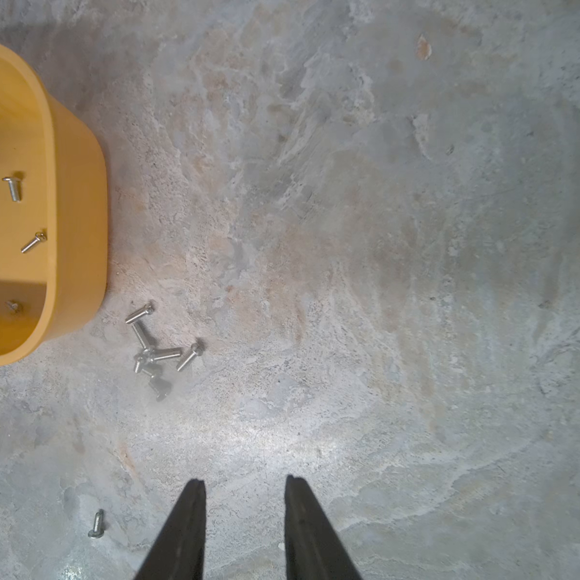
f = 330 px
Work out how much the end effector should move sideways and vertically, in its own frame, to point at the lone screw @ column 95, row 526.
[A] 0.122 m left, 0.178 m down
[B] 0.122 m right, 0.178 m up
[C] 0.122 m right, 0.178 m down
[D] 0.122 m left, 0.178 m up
A

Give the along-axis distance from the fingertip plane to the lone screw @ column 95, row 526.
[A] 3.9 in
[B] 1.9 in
A

